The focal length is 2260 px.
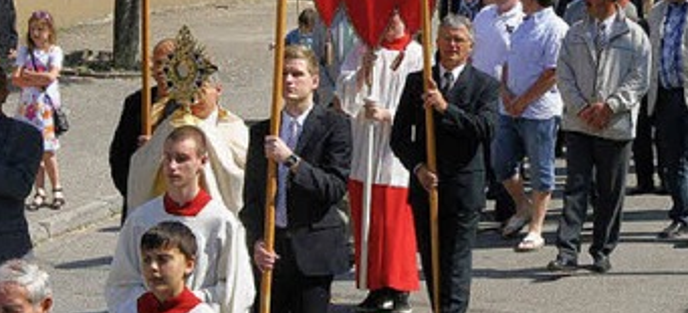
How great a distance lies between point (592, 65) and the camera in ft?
48.5

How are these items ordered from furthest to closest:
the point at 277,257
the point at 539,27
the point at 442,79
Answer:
the point at 539,27 → the point at 442,79 → the point at 277,257

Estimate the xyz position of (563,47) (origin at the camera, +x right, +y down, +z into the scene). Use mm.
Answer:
(1455, -721, 14915)

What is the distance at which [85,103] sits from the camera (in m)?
21.1

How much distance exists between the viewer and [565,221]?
579 inches

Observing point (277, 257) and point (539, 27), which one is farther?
point (539, 27)

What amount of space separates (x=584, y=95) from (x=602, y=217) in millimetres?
800

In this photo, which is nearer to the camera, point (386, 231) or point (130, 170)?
point (130, 170)

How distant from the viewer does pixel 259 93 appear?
22150mm

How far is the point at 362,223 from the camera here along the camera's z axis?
13737mm

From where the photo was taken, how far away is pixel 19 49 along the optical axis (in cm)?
1669

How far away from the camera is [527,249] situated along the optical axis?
50.7 feet

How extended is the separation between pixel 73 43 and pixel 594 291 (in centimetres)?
1166

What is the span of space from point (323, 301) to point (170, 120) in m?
1.15

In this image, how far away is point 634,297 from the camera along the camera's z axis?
1414 cm

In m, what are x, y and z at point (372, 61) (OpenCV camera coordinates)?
(0.17, -0.57, 13.67)

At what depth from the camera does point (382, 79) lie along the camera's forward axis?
13.9m

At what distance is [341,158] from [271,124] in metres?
0.42

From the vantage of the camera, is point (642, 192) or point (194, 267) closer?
point (194, 267)

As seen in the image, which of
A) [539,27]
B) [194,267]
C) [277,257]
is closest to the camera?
[194,267]

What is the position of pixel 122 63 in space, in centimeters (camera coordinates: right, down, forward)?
(-226, -95, 2305)

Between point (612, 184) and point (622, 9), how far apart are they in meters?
1.19

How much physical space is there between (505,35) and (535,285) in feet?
7.17
